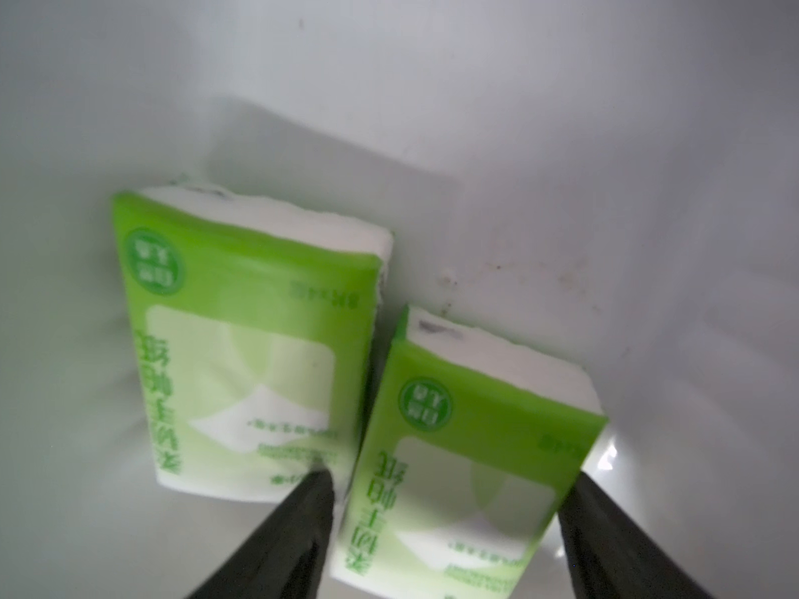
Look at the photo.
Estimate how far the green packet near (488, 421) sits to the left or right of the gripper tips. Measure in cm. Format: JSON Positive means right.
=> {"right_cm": 0.9}
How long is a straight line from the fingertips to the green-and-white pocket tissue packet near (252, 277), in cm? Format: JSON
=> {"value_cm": 7.4}
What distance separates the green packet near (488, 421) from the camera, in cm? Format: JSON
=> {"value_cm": 7.8}
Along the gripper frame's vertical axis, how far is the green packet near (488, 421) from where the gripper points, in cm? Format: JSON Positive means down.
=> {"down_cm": -3.0}
